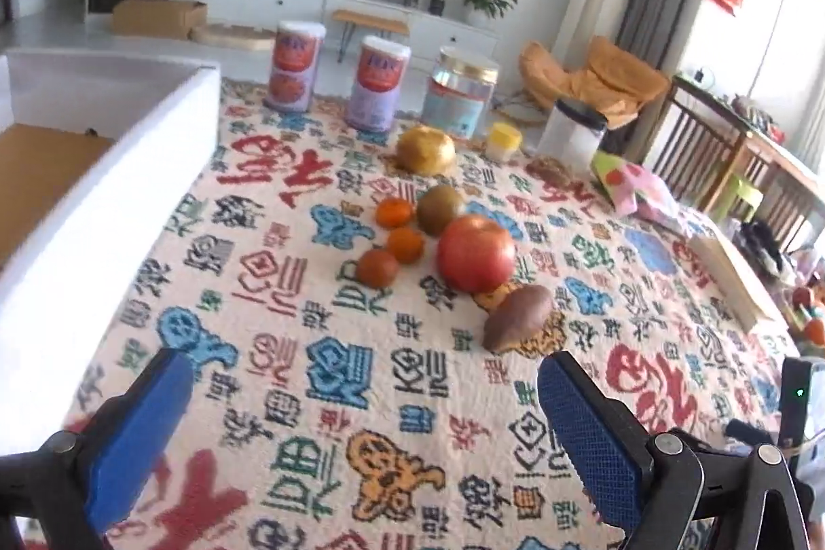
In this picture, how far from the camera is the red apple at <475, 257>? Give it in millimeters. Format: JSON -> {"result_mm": 320}
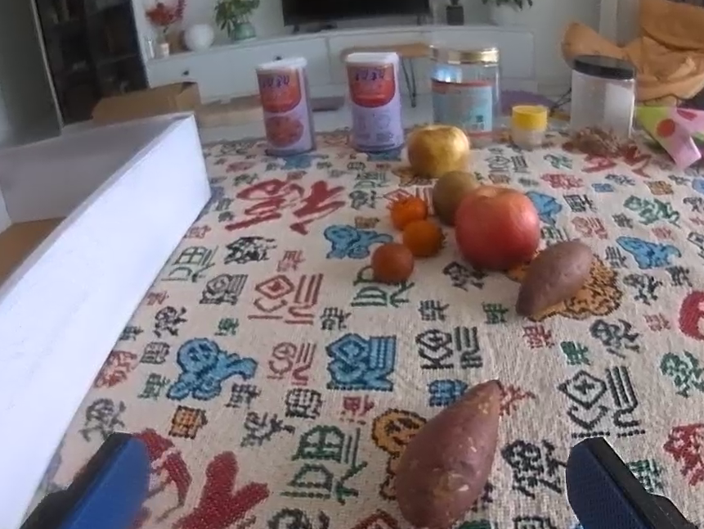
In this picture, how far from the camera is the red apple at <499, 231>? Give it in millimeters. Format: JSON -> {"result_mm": 353}
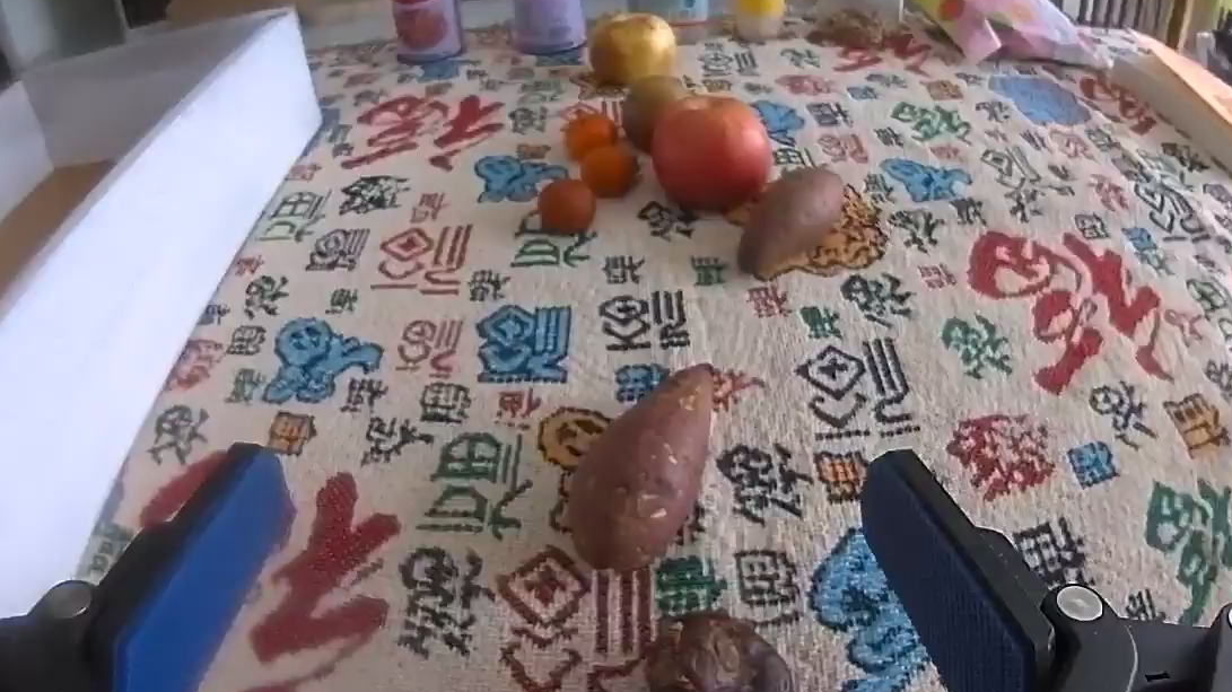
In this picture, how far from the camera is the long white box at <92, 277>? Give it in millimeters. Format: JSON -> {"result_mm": 256}
